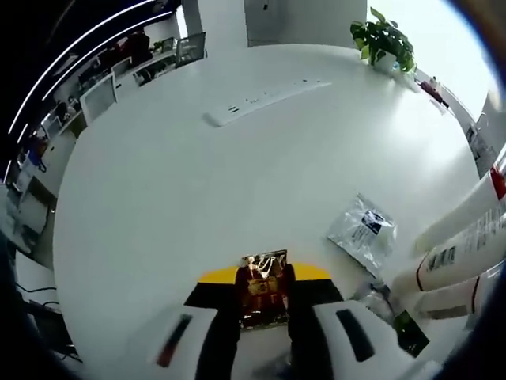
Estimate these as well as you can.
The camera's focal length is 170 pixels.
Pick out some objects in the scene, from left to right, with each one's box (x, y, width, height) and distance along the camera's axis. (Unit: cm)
white power strip: [205, 79, 126, 48], 23.7 cm
clear plastic packet: [327, 194, 70, 84], 12.5 cm

